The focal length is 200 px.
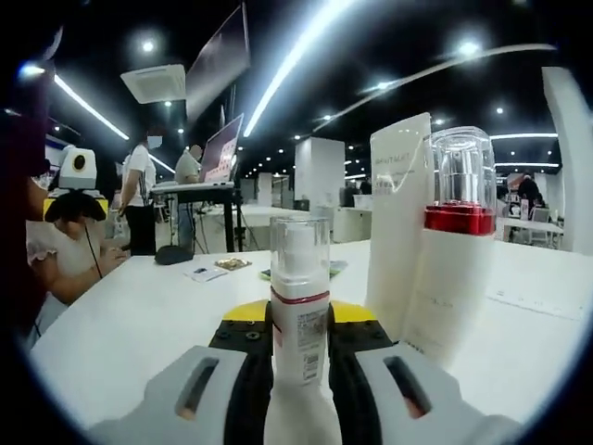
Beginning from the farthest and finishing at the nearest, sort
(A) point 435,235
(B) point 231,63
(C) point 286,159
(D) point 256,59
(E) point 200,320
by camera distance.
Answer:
(C) point 286,159 > (D) point 256,59 > (B) point 231,63 > (E) point 200,320 > (A) point 435,235

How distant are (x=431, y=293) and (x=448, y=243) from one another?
2.7cm

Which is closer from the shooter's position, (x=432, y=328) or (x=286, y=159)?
(x=432, y=328)

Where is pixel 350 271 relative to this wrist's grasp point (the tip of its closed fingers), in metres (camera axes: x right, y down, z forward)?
(0.084, 0.046, 0.225)

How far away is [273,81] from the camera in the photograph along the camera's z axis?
2219 mm

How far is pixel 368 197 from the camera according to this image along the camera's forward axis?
3105 mm

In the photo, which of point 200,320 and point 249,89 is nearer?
point 200,320

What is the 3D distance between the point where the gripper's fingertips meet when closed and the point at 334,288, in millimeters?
165

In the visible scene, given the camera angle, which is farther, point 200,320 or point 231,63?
point 231,63

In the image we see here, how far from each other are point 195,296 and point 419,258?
269 mm

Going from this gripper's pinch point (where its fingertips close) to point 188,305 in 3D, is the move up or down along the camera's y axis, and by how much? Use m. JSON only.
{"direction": "down", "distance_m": 0.057}

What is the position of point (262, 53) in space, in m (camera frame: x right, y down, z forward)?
(-0.483, -2.100, 1.815)

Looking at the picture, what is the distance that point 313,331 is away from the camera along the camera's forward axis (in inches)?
3.74

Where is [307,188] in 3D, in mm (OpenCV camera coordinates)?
(161, -701, 4708)

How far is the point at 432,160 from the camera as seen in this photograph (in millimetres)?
84

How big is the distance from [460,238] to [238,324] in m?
0.106

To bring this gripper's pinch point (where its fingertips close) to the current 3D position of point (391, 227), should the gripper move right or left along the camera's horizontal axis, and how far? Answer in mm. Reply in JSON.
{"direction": "right", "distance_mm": 46}

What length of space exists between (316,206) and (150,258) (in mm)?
4369

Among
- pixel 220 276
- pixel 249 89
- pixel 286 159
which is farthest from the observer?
pixel 286 159

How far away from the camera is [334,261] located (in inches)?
16.15

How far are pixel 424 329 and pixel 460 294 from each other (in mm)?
29

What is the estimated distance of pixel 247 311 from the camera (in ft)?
0.292

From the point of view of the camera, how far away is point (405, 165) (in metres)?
0.103

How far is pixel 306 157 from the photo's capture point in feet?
15.545

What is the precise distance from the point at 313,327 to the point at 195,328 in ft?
0.474

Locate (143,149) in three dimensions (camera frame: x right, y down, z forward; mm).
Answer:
(-1246, -538, 1110)

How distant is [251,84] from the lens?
252.5 cm
